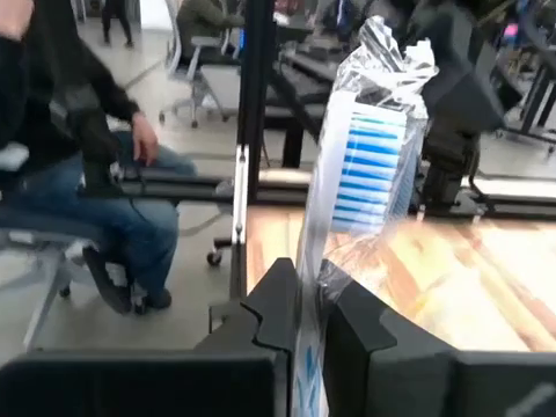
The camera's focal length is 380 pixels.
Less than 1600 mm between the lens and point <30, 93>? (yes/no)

Yes.

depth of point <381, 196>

85 mm.

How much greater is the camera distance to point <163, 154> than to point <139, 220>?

282 mm.

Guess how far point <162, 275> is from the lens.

1353 mm.

